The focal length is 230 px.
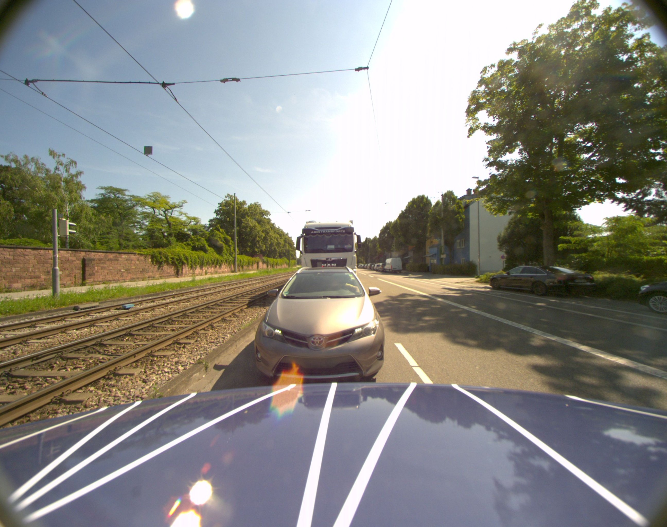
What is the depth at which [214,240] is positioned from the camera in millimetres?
29869

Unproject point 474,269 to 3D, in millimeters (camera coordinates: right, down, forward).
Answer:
(18077, 412, 30383)

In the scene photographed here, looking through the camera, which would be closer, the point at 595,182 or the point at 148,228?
the point at 595,182

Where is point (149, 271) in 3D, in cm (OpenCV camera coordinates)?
(-1438, 39, 1813)

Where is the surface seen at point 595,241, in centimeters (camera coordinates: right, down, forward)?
(1640, -157, 1475)

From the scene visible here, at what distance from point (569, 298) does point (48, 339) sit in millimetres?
18292

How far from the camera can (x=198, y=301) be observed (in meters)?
10.5

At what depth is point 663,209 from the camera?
21.3 meters

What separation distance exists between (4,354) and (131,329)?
78.1 inches

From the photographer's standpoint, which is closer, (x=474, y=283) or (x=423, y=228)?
(x=474, y=283)

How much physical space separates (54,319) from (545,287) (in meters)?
18.7

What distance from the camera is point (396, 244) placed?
54106mm

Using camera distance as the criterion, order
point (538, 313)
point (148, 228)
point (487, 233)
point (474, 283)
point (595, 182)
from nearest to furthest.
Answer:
point (538, 313) → point (595, 182) → point (474, 283) → point (487, 233) → point (148, 228)

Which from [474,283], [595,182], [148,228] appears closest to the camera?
[595,182]

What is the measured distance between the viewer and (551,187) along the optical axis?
12.7 meters

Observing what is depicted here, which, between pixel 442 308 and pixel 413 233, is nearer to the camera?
pixel 442 308

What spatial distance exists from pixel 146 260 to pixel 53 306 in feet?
38.8

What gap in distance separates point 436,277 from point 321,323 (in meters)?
27.0

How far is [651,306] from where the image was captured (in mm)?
7186

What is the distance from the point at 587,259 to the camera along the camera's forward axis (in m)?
15.7

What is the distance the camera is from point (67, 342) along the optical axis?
512 centimetres

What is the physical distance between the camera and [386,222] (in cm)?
6323

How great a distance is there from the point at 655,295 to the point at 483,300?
15.0ft
